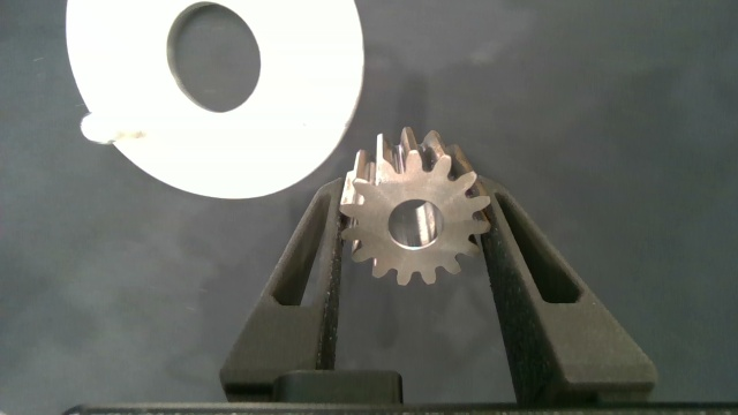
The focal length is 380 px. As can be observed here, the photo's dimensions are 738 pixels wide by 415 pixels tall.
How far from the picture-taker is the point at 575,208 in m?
0.203

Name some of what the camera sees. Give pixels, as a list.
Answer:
- silvery planetary gear [412, 223]

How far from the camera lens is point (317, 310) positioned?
74 mm

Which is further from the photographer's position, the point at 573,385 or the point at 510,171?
the point at 510,171

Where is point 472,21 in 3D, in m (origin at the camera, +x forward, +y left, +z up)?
(0.178, -0.047, 0.089)

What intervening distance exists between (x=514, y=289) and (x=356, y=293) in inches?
5.74

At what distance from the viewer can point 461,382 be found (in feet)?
0.774

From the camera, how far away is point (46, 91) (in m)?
0.194

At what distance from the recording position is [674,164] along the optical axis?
0.641 feet

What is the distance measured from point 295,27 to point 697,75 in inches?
7.75

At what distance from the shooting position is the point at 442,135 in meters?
0.193

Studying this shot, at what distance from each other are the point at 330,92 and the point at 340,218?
98 millimetres

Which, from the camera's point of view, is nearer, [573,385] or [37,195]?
[573,385]

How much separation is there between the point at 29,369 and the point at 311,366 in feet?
0.942

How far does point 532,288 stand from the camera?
77 millimetres

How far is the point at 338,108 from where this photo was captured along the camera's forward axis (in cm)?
18.3

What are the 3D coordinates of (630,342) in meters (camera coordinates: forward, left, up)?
(0.066, -0.046, -0.024)

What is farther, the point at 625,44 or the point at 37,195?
the point at 37,195
